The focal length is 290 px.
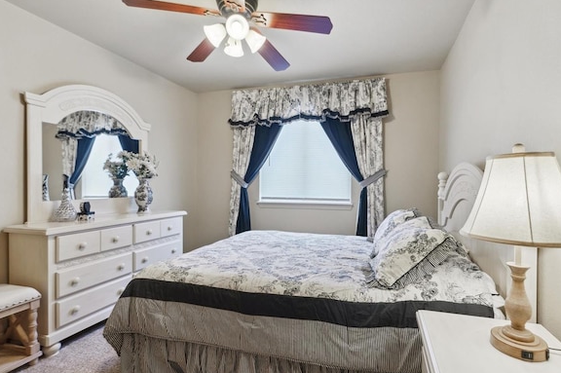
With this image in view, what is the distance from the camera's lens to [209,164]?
13.8 ft

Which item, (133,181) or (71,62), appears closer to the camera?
(71,62)

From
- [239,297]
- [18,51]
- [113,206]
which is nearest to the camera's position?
[239,297]

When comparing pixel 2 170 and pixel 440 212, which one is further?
pixel 440 212

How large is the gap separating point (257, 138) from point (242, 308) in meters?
2.67

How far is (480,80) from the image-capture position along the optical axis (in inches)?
72.7

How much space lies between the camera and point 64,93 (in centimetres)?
253

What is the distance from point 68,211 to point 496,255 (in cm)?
303

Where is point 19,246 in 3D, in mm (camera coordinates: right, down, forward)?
(-1879, 436, 2153)

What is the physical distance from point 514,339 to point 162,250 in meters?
2.93

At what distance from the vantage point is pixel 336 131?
11.6ft

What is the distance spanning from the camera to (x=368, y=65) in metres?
3.12

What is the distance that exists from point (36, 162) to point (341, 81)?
125 inches

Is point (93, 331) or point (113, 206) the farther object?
point (113, 206)

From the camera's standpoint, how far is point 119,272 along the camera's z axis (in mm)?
2560

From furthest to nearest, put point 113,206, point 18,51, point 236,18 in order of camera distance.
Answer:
point 113,206 → point 18,51 → point 236,18

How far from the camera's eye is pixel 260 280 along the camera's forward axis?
1.60 metres

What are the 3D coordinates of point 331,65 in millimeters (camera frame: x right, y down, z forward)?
(573, -1342, 3149)

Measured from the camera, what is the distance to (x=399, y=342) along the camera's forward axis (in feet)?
4.31

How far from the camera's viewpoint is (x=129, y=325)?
172 cm

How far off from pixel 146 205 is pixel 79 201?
0.60 m

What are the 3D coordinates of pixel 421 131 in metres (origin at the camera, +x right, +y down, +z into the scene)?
(1.66, -0.64, 3.29)

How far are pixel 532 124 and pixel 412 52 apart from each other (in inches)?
75.9
